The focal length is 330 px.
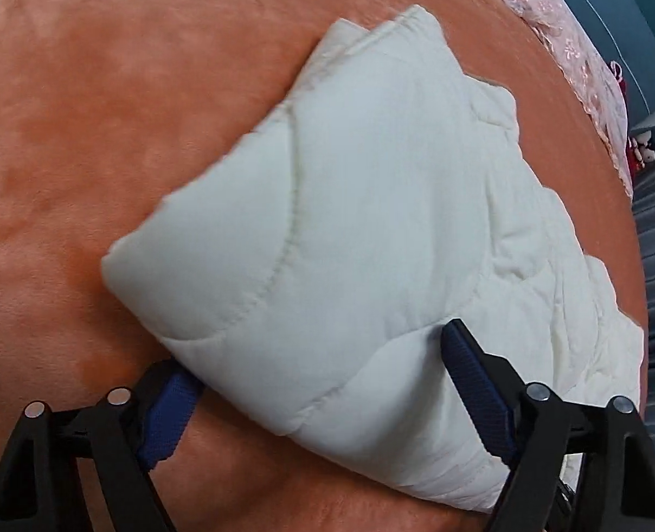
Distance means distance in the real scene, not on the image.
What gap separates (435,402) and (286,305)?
7.1 centimetres

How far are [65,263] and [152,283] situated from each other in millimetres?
54

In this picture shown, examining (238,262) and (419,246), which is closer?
(238,262)

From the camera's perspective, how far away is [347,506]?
0.450 feet

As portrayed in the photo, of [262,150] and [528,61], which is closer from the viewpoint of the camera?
[262,150]

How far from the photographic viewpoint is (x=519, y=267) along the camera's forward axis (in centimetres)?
16.4

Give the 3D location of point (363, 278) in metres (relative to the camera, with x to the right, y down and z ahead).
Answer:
(0.011, 0.004, 0.104)

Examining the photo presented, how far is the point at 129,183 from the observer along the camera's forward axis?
11.9 cm

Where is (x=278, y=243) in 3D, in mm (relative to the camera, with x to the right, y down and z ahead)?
(-13, -6, 92)

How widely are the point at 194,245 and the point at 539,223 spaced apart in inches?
7.86

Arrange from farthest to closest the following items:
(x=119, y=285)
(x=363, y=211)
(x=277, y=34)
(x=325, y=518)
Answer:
(x=277, y=34) → (x=325, y=518) → (x=363, y=211) → (x=119, y=285)

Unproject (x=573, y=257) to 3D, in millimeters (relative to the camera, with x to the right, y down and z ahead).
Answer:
(204, -2, 223)

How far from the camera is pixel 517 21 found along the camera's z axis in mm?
738

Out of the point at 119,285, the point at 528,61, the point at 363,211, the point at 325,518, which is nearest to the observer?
the point at 119,285

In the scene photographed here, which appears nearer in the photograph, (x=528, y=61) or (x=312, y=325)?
(x=312, y=325)

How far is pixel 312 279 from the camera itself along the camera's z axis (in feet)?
0.317

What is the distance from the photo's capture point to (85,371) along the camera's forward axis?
0.313ft

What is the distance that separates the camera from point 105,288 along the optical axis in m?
0.106

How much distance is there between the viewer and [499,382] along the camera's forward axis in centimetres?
8.0

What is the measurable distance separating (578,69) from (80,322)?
161.3 cm

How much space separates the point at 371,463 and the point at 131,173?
15.4 cm

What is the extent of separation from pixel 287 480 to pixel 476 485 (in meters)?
0.099

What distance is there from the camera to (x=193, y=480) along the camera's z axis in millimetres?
107
